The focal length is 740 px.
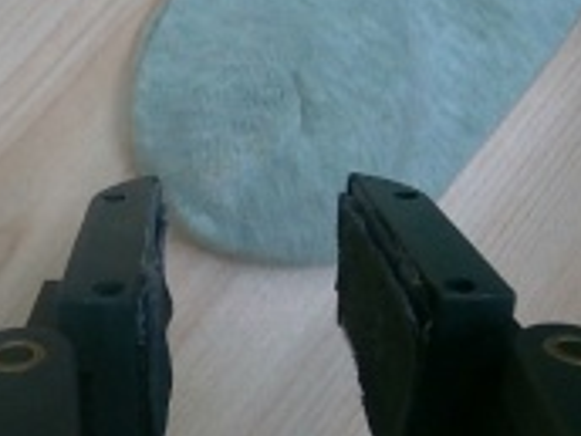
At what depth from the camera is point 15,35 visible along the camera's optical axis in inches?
5.72

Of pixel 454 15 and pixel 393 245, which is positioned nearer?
pixel 393 245

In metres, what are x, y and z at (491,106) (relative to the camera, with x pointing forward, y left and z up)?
(0.185, -0.048, 0.027)

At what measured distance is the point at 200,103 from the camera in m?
0.16

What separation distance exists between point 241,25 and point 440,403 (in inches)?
4.11

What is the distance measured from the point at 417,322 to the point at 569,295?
0.12 meters

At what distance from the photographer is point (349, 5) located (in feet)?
0.56

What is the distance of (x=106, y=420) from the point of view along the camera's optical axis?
8.0cm

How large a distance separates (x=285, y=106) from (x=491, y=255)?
6.3 cm

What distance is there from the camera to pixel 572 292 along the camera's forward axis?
7.56 inches

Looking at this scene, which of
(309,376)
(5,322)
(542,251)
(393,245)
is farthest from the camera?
(542,251)

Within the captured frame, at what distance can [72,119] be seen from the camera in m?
0.15

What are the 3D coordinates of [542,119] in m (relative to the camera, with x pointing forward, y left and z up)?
(0.190, -0.061, 0.024)

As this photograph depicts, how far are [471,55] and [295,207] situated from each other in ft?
0.19

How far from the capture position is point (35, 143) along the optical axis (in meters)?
0.15

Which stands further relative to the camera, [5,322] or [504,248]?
[504,248]

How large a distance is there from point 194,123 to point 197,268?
0.103 ft

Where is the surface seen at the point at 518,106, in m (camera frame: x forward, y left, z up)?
(0.188, -0.055, 0.027)

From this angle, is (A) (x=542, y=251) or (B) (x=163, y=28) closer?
(B) (x=163, y=28)

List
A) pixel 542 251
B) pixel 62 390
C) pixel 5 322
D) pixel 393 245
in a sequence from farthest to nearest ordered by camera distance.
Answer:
1. pixel 542 251
2. pixel 5 322
3. pixel 393 245
4. pixel 62 390

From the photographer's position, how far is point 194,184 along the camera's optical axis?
0.16 metres

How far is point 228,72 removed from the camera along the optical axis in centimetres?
16.1

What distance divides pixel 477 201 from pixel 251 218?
0.188 feet
